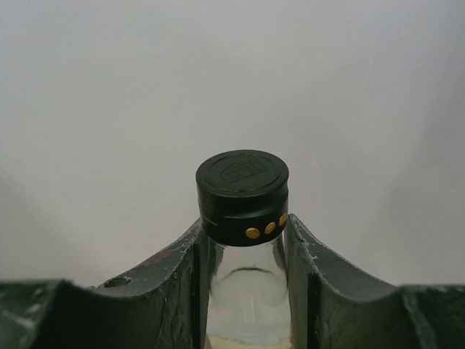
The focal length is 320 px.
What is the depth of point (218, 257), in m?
0.111
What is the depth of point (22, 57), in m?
0.349
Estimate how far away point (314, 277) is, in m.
0.078
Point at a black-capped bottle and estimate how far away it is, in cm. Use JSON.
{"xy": [242, 176], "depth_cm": 9.9}
